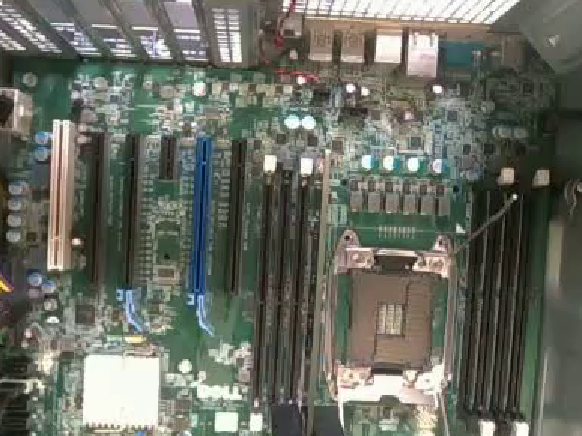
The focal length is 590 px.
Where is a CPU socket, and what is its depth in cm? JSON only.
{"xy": [396, 292], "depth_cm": 35.1}
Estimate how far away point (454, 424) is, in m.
0.356
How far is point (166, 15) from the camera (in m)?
0.270
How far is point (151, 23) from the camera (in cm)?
28.0
